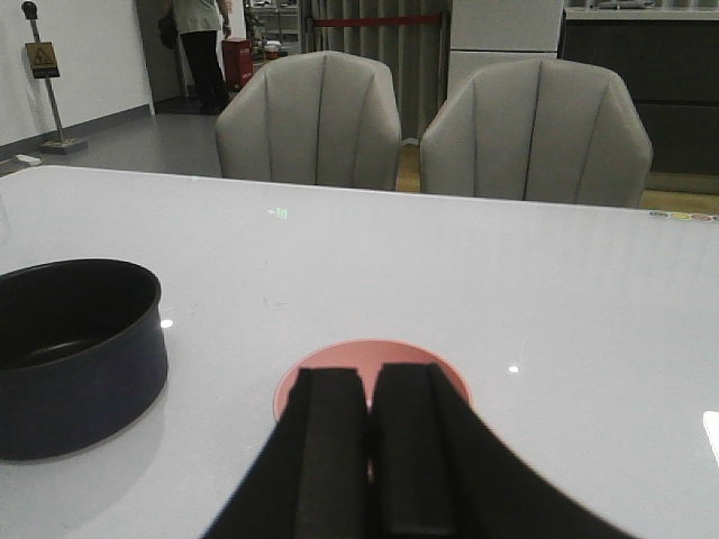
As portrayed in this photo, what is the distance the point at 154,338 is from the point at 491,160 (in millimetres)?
1016

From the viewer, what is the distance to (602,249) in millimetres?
720

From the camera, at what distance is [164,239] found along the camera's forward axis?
78.7 cm

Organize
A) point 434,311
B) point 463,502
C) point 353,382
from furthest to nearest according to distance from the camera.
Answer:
point 434,311 > point 353,382 > point 463,502

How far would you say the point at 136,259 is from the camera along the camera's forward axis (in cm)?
73.1

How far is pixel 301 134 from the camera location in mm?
1423

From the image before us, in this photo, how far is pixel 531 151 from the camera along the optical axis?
1299 mm

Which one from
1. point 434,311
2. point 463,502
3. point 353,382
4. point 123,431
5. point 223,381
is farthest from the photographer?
point 434,311

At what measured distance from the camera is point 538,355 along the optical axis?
0.521 meters

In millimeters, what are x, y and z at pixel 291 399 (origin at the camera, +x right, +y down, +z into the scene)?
(-14, 26, 103)

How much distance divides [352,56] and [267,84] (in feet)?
0.753

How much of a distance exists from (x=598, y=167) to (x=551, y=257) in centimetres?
61.3

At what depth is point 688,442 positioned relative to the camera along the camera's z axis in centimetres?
42.0

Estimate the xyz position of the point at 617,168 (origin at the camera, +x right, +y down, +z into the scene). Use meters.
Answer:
(0.538, -0.188, 1.177)

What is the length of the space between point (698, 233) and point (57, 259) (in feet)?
2.837

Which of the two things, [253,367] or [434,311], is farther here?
[434,311]

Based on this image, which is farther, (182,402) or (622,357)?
(622,357)

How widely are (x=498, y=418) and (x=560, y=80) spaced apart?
1025 millimetres

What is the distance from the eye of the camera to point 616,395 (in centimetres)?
46.9

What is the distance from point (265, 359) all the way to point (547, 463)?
26.1 centimetres

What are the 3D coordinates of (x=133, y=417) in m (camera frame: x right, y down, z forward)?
(-0.186, 0.128, 0.446)

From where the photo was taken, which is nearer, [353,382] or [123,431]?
[353,382]

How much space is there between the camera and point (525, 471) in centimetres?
7.9
